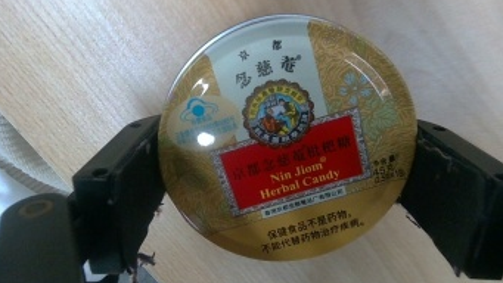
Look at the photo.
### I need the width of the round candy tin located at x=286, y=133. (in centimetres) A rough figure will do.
~7 centimeters

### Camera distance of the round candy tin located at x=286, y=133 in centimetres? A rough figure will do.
~8 centimeters

